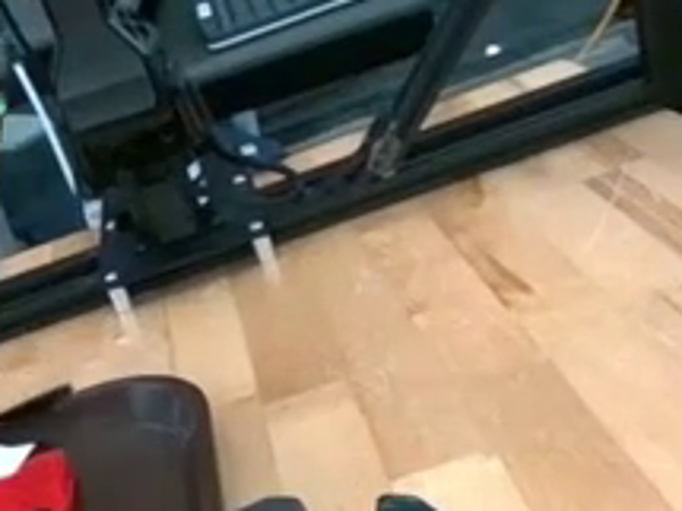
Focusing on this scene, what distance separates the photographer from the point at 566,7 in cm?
78.4

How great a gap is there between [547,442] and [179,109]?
36.0 centimetres

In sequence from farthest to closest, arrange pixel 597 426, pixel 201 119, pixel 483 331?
pixel 201 119
pixel 483 331
pixel 597 426

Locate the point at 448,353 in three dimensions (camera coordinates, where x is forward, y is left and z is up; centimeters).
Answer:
(53.9, -5.4, -5.2)

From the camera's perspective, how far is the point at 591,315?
536mm

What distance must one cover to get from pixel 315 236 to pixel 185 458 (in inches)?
9.69

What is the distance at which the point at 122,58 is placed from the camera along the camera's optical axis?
2.129 feet

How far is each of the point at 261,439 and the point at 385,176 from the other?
0.916 ft

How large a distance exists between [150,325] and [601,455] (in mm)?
324

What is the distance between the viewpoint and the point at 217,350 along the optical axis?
23.83 inches

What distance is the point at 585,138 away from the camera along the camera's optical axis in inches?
29.16

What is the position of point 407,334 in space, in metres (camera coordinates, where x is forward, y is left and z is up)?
(0.567, -0.034, -0.044)

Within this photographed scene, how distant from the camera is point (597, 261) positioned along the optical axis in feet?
1.918

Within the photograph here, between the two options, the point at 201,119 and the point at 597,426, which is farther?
the point at 201,119

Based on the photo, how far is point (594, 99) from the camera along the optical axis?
2.495 feet

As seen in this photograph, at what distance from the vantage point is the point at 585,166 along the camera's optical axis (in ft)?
2.305

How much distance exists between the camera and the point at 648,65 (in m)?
0.745

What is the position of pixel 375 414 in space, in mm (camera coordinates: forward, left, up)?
(505, -16, -78)

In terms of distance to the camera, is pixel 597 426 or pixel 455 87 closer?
pixel 597 426

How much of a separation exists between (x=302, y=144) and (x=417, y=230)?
178 mm

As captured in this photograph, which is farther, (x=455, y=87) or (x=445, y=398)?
(x=455, y=87)

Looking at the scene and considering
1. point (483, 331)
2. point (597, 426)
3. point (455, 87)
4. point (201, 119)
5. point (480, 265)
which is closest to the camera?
point (597, 426)

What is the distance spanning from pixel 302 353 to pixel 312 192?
19.0 cm
